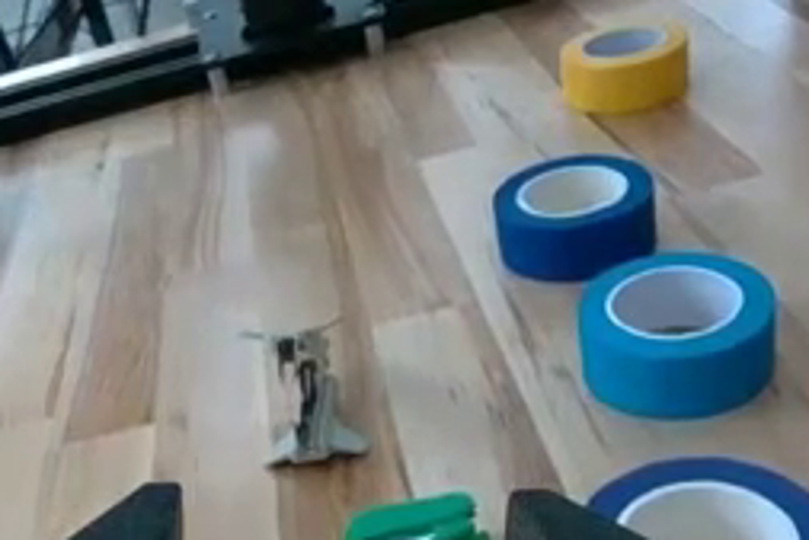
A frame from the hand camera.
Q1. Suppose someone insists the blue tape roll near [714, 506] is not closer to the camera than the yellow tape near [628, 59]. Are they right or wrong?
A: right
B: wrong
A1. B: wrong

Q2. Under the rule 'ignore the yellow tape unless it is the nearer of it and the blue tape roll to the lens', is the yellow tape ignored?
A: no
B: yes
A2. B: yes

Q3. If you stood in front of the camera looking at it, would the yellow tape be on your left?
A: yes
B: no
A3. A: yes

